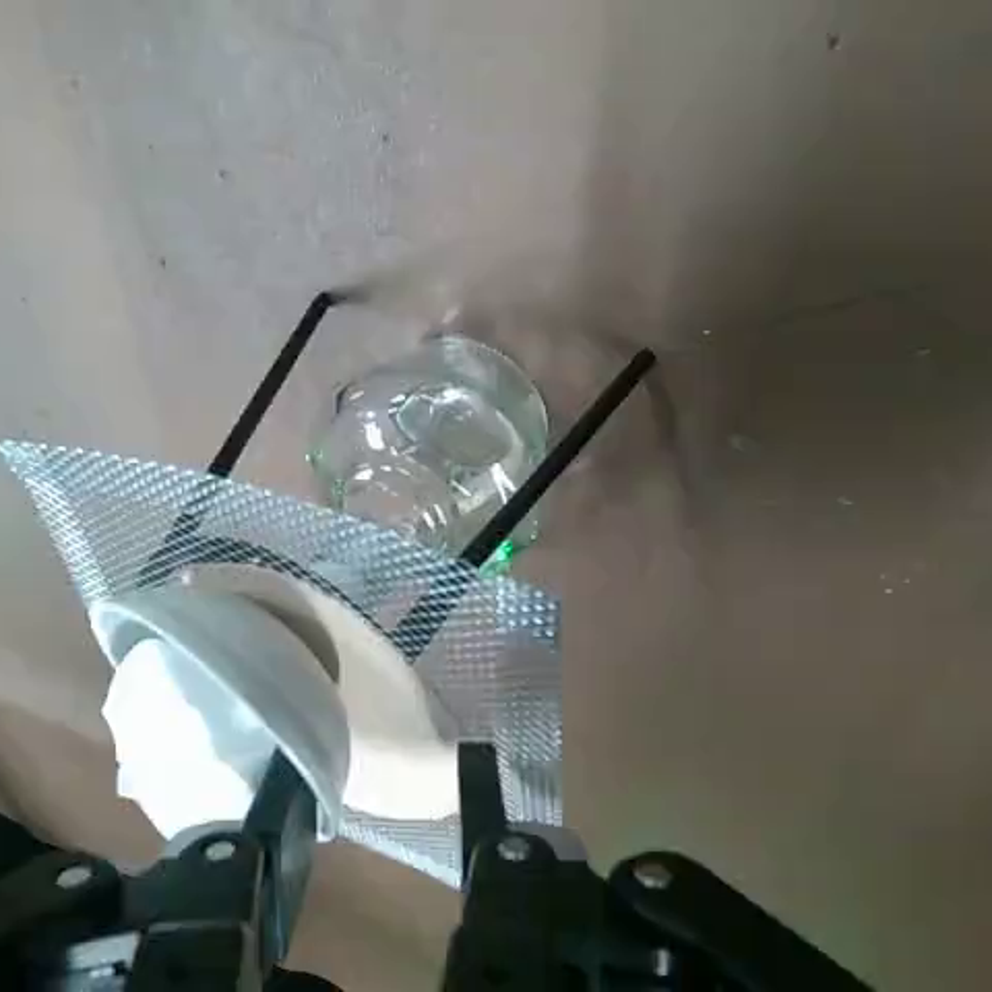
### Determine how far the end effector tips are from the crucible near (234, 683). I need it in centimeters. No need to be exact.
4 centimeters in a straight line.

